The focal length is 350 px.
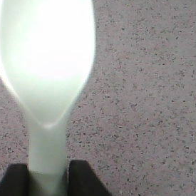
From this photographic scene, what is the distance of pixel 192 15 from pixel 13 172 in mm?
433

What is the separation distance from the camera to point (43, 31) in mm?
108

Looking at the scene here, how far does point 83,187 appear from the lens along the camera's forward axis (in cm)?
9.7

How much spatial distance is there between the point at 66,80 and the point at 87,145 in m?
0.299

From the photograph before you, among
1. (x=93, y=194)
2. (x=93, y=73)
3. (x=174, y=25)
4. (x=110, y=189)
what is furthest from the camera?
(x=174, y=25)

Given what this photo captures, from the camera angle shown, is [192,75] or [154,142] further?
[192,75]

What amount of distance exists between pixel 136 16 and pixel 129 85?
101 mm

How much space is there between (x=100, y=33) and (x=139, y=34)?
0.049 metres

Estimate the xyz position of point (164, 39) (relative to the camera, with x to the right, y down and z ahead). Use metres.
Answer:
(0.084, -0.075, 0.470)

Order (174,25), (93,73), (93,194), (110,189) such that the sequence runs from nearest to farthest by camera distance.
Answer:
(93,194), (110,189), (93,73), (174,25)

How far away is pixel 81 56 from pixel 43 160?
35 mm

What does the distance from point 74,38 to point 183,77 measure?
359mm

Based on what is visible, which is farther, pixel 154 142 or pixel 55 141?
pixel 154 142

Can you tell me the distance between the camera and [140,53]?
0.459 m

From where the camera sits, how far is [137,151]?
1.346 feet

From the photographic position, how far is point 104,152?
1.327 ft

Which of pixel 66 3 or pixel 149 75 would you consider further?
pixel 149 75

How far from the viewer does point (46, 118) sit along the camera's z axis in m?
0.111

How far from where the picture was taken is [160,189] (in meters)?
0.398

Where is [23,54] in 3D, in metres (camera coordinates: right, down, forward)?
(-0.023, -0.013, 0.107)

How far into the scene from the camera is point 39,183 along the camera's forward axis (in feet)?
0.357

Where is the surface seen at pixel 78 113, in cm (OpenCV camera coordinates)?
(-2.2, 1.8, 41.8)

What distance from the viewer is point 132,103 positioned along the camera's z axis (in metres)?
0.432
